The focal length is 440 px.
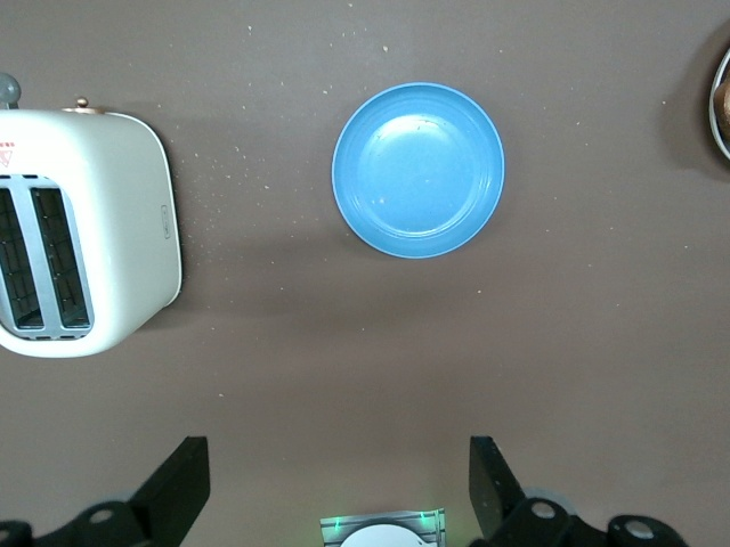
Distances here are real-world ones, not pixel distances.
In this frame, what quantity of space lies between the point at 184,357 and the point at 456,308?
0.372 metres

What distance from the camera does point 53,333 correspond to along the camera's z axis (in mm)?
408

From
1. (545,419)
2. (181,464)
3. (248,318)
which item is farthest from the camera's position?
(545,419)

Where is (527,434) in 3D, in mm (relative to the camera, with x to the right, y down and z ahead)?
(236, 233, 653)

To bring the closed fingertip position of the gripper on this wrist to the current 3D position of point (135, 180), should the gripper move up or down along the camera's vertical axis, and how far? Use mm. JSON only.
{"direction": "up", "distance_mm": 158}

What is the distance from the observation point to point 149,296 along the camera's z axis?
1.517 ft

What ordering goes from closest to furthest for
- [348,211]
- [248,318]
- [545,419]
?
[348,211]
[248,318]
[545,419]

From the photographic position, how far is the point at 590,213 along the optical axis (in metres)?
0.553

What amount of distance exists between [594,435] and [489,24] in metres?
0.583

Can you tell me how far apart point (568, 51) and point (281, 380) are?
0.540 meters

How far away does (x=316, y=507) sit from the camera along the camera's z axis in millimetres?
684

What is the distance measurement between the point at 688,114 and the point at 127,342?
0.759 m

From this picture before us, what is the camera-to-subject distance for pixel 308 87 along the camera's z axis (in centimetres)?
49.8

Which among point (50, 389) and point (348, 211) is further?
point (50, 389)

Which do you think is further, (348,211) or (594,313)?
(594,313)

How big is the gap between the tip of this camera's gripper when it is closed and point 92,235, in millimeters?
329

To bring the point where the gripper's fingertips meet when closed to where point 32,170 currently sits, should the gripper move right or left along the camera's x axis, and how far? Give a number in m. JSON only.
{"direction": "left", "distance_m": 0.266}

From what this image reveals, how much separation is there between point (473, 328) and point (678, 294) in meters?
0.280

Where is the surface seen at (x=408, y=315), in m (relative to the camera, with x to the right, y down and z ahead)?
(0.053, 0.049, 0.587)

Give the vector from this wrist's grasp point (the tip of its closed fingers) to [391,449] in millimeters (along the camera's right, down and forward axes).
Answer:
(44, 192, 489)

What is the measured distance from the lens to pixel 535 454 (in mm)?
664

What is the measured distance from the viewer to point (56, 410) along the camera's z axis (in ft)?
2.013

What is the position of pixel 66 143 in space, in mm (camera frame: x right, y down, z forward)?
(-248, -111, 358)

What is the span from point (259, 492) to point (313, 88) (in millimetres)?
580

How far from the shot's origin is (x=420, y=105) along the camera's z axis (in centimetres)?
49.5

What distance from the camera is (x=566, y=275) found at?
577mm

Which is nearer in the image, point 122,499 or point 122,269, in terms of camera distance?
point 122,269
